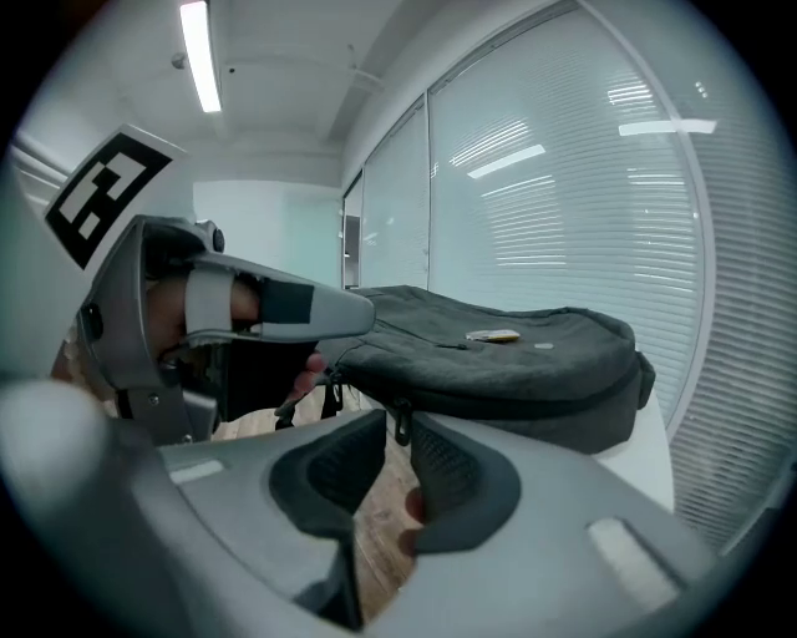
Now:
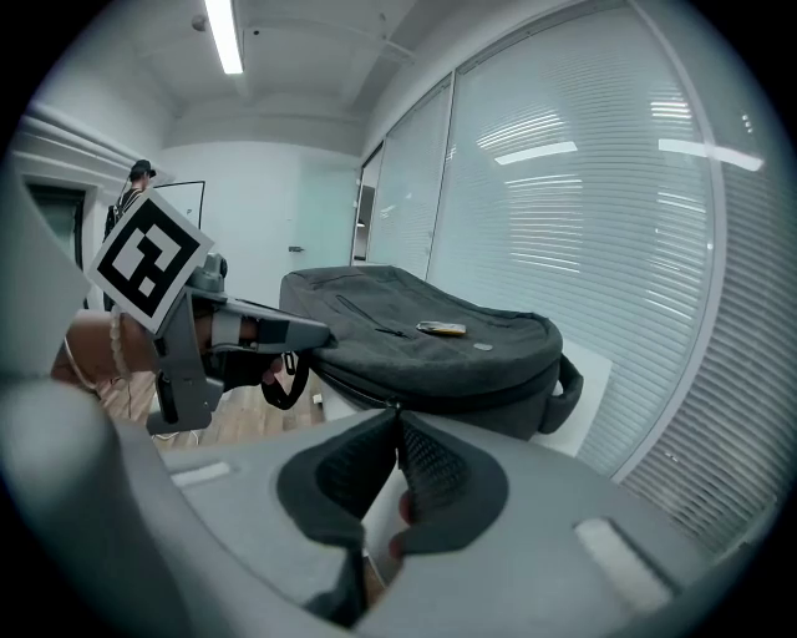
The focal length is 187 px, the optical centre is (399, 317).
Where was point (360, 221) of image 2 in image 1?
[346, 251]
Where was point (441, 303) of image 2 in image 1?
[469, 314]
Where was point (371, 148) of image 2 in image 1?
[351, 178]
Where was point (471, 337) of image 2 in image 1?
[524, 339]
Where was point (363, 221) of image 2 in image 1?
[348, 251]
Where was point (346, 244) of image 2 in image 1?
[336, 275]
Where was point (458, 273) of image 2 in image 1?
[461, 286]
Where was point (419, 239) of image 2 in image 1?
[413, 259]
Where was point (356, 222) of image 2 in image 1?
[343, 252]
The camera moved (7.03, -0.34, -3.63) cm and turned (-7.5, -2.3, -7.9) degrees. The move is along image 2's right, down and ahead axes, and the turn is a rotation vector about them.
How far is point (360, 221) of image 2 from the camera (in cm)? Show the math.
Same point in image 1: (346, 251)
Lens distortion: too large to triangulate
Estimated depth ≈ 260.8 cm
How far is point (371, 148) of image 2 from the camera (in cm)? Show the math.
Same point in image 1: (351, 178)
Lens distortion: too large to triangulate
Estimated depth ≈ 196.1 cm
